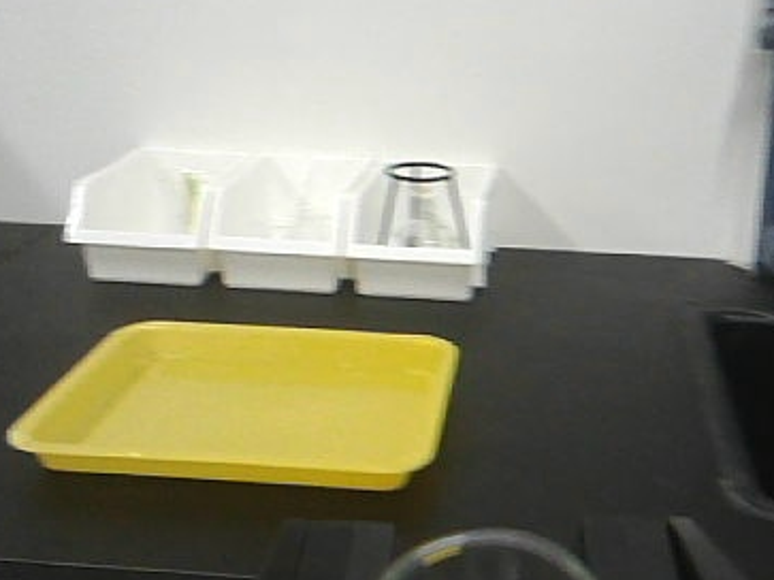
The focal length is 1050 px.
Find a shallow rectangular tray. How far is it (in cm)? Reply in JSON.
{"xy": [333, 408], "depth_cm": 94.3}
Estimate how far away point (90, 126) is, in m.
1.392
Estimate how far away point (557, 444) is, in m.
0.887
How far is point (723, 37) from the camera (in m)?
1.277
